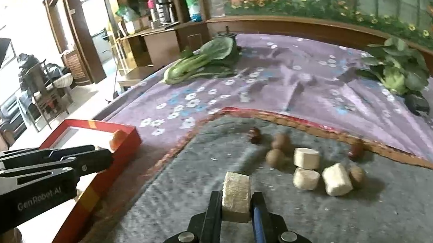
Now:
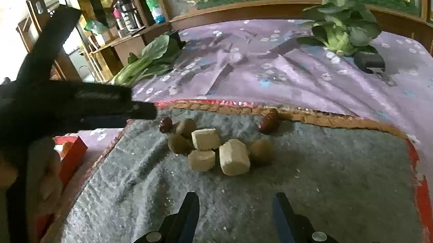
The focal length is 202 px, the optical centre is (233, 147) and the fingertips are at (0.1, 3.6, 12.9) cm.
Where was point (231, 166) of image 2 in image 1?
[339, 189]
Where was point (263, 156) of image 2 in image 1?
[360, 182]
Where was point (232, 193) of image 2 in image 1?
[335, 212]
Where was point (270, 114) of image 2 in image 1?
[357, 144]
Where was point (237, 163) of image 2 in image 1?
[346, 186]
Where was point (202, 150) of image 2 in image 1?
[305, 169]
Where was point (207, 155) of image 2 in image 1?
[315, 175]
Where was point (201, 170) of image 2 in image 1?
[308, 188]
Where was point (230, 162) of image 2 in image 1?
[342, 184]
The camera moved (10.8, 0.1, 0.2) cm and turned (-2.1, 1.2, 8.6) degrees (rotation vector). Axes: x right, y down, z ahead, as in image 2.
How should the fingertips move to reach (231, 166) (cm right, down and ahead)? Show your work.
In image 1: (339, 189)
Lens distortion: too large to triangulate
Depth ≈ 18.0 cm
Right of the camera = (x − centre x) × depth / focal length = (231 − 233) × 18.0 / 202 = -0.2 cm
Down from the camera = (y − centre y) × depth / focal length = (166 − 147) × 18.0 / 202 = 1.7 cm
From the fingertips = (right, down, depth) − fingertips = (-0.2, 1.7, 18.0) − (0.1, 3.6, 12.9) = (-0.3, -1.9, 5.1) cm
Would the fingertips close on that exact spot? no
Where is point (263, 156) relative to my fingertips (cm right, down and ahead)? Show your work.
In image 1: (360, 182)
Lens distortion: too large to triangulate
Depth ≈ 18.5 cm
Right of the camera = (x − centre x) × depth / focal length = (263 − 233) × 18.5 / 202 = 2.7 cm
Down from the camera = (y − centre y) × depth / focal length = (156 − 147) × 18.5 / 202 = 0.8 cm
From the fingertips = (right, down, depth) − fingertips = (2.7, 0.8, 18.5) − (0.1, 3.6, 12.9) = (2.6, -2.8, 5.6) cm
Would the fingertips close on that exact spot? no
